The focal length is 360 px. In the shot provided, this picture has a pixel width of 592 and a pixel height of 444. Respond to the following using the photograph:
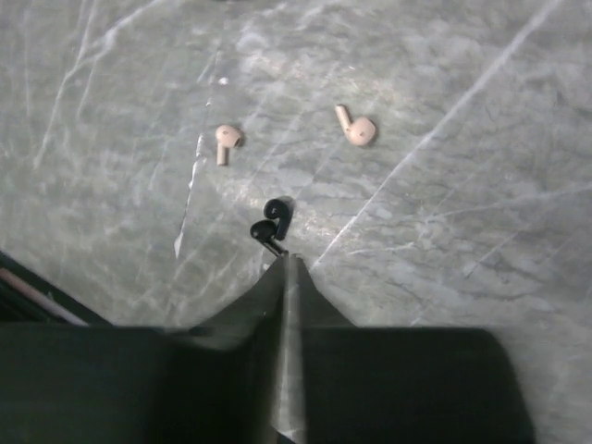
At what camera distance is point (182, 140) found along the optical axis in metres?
0.291

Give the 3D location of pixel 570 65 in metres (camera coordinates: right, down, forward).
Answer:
(0.138, -0.080, 0.186)

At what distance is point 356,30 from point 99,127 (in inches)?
9.54

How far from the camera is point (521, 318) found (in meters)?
0.215

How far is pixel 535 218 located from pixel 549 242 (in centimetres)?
1.6

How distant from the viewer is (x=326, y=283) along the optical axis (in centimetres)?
26.2

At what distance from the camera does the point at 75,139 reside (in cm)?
34.1

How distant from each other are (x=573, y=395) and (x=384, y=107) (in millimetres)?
204

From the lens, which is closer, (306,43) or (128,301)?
(306,43)

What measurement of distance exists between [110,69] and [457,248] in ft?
1.022

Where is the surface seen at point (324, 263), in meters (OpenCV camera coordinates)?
(0.015, 0.031, 0.260)

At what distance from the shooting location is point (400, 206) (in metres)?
0.232

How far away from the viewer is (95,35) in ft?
1.017

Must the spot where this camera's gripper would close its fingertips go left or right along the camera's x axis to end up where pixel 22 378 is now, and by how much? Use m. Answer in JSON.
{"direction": "left", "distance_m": 0.019}

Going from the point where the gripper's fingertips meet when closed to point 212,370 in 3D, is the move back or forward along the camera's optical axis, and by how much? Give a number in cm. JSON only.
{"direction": "back", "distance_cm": 10.8}

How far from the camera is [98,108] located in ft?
1.060

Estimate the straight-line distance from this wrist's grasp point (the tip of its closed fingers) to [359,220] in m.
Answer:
0.106

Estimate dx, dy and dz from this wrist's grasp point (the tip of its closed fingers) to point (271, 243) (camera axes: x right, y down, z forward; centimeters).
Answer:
(-1.8, -0.1, 12.2)

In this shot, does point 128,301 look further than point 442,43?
Yes

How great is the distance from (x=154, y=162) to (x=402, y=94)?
207 mm

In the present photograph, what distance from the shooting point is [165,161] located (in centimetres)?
30.2

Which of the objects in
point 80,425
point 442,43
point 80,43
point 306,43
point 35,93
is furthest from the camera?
point 35,93

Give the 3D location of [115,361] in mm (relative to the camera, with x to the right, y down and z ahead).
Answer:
(-16, 12, 32)

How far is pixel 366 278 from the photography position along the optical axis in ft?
0.817

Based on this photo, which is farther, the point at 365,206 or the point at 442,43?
the point at 365,206

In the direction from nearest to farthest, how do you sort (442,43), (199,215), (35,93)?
1. (442,43)
2. (199,215)
3. (35,93)

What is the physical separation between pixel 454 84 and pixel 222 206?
18.3cm
